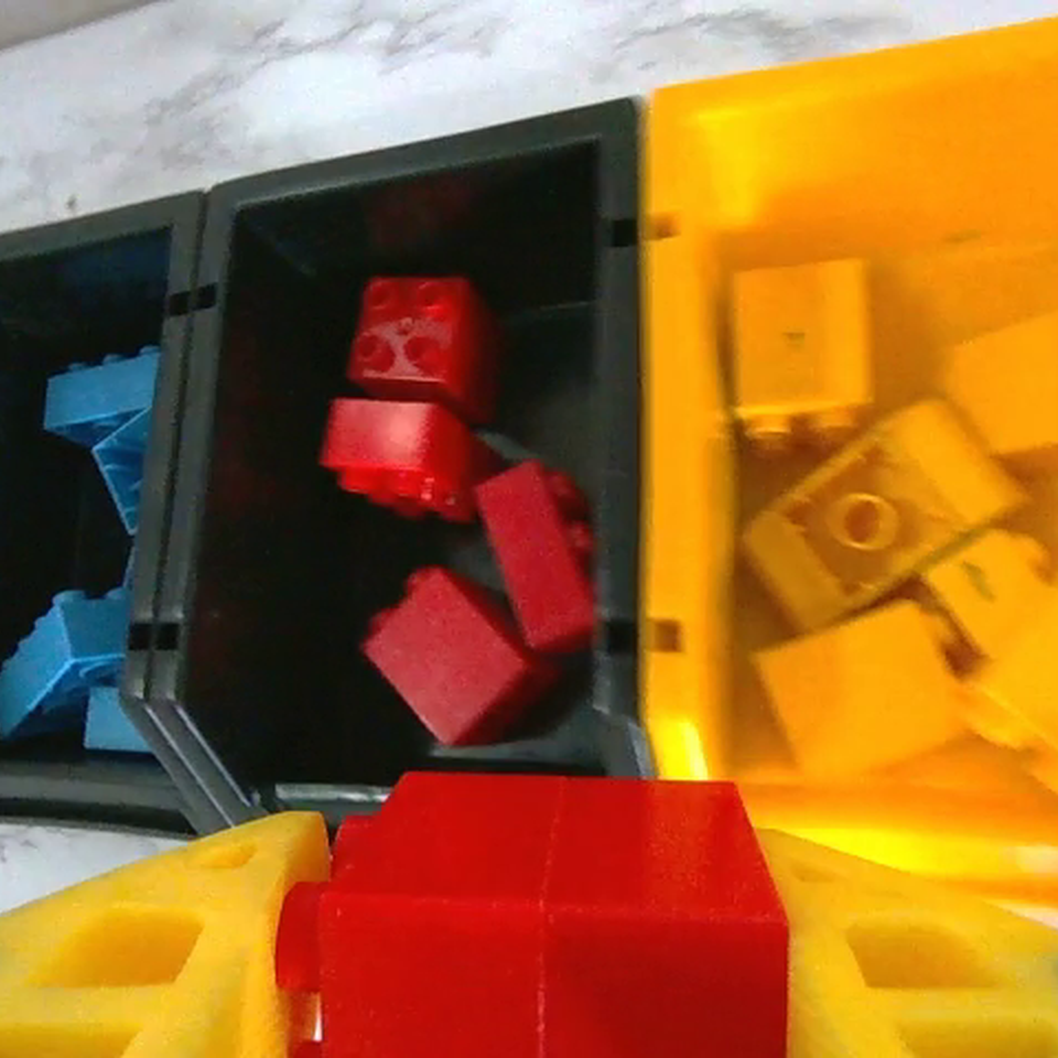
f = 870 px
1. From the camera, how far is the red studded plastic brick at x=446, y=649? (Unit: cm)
23.2 cm
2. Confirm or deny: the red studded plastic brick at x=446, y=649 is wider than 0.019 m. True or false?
true
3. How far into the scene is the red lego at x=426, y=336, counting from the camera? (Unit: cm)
24.3 cm
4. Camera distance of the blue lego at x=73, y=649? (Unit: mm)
250 mm
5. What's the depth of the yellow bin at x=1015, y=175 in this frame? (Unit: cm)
20.7 cm
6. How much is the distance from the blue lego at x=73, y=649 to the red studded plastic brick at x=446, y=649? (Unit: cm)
11.1 cm
